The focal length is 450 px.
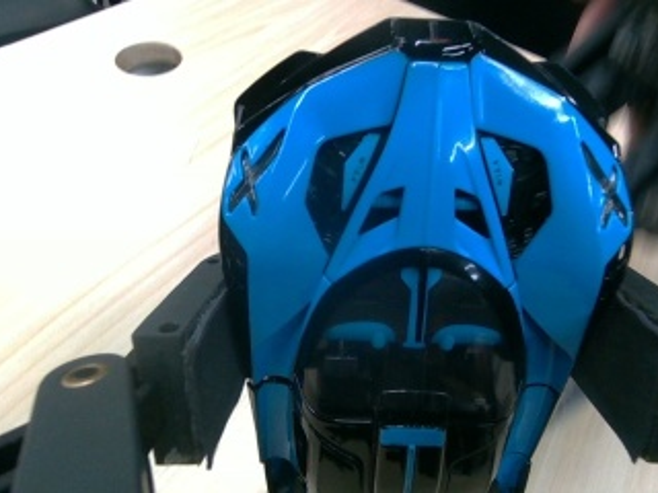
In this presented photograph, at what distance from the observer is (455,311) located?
0.221 ft

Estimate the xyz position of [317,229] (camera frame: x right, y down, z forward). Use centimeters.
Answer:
(-0.2, -0.3, 6.7)

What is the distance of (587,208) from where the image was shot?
0.06 meters

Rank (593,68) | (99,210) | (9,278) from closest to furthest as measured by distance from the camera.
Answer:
(593,68), (9,278), (99,210)

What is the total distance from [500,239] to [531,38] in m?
0.48

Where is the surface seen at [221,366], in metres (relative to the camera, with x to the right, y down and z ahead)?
(-0.019, 0.021, 0.079)

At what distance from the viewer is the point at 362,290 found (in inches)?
2.67

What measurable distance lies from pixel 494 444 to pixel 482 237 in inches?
1.53

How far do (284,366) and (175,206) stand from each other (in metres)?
0.22

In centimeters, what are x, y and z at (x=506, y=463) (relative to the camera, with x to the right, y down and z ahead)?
(3.3, 4.0, 7.9)

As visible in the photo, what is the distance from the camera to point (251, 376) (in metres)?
0.08

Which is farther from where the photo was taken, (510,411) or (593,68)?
(593,68)

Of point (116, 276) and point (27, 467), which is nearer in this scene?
point (27, 467)

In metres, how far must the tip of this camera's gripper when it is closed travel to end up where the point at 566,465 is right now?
0.16

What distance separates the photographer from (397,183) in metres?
0.06

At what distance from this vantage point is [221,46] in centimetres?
38.4

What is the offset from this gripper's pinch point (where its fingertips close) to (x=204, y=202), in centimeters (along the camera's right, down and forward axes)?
(-9.3, -3.5, 16.6)

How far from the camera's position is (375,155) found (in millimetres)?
62

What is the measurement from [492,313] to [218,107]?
0.31m

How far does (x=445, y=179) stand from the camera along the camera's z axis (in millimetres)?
61

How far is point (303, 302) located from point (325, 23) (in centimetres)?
41.4

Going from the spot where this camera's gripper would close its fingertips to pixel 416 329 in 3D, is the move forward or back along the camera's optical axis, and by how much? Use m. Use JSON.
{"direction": "back", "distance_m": 0.043}

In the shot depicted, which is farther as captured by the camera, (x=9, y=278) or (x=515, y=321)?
(x=9, y=278)

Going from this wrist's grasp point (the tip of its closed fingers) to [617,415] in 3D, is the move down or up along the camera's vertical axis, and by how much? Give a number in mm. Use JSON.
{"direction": "down", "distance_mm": 21}

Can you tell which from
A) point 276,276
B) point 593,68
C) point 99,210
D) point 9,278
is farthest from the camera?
point 99,210

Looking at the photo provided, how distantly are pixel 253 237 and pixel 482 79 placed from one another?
40 mm

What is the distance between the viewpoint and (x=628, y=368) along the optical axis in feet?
0.22
